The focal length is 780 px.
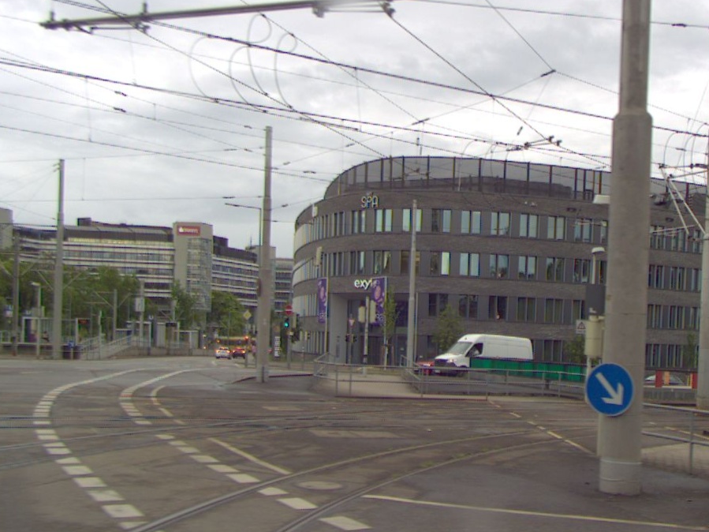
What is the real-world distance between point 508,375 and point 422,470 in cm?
2613

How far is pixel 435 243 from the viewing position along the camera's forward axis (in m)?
69.9

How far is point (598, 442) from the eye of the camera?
12116 mm

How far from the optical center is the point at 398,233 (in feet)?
232

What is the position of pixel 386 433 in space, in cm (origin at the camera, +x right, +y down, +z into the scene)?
(48, 240, 1143)

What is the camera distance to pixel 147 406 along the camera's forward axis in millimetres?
12811

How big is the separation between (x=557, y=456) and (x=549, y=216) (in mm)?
62637

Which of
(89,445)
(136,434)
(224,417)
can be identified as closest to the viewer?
(89,445)

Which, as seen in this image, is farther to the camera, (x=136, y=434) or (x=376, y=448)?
(x=376, y=448)

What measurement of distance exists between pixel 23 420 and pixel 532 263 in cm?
6438

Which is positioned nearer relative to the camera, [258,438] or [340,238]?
[258,438]

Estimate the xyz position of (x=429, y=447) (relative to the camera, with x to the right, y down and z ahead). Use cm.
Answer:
(100, 232, 1010)

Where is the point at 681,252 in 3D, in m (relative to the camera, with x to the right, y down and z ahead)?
(32.10, -1.29, 74.79)

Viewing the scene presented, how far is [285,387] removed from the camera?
2151 cm

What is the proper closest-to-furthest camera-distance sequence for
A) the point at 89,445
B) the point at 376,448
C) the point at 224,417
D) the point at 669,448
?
the point at 89,445, the point at 376,448, the point at 224,417, the point at 669,448

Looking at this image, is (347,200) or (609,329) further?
(347,200)

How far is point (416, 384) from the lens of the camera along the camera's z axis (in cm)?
2627

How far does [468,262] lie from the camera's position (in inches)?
2749

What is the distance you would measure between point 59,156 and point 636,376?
42432 millimetres

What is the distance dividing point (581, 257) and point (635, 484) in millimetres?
65706

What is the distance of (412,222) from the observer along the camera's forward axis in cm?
7059

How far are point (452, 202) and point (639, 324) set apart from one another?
204 feet

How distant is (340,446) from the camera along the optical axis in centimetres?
944
